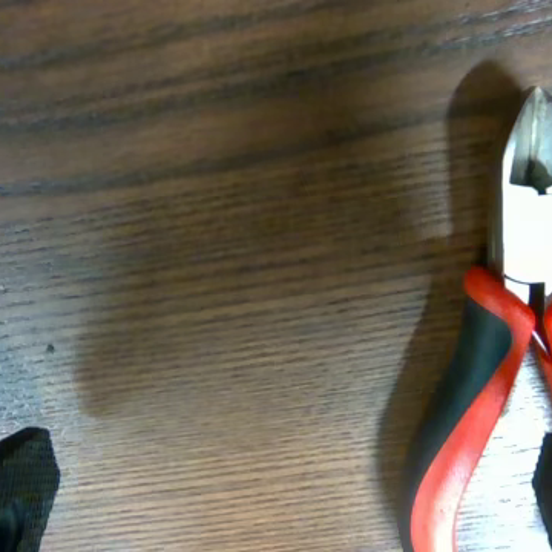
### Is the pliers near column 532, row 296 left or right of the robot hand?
right

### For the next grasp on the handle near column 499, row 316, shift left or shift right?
right

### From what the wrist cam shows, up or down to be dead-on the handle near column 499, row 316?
up

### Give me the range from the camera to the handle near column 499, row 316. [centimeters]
8.3

